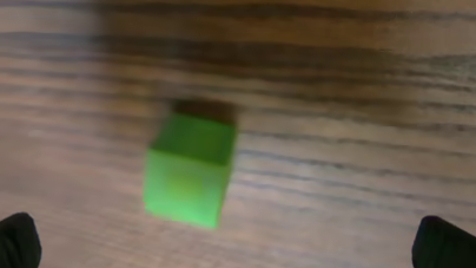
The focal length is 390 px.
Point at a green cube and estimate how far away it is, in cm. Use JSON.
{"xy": [190, 154], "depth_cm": 11.7}
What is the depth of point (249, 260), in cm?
16.7
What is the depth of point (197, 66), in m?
0.130
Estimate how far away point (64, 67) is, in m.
0.139
